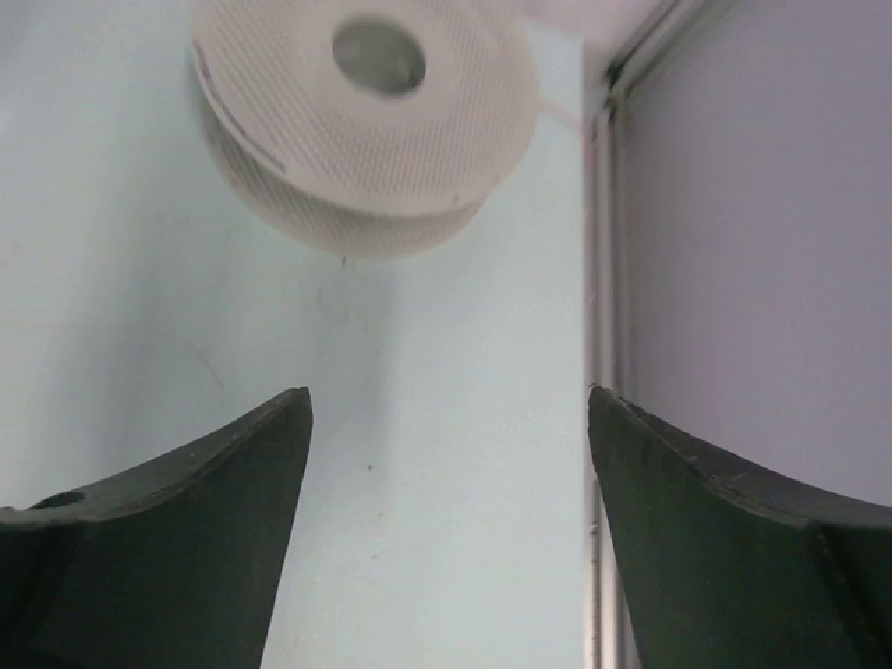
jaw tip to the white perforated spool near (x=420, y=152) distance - 192 mm
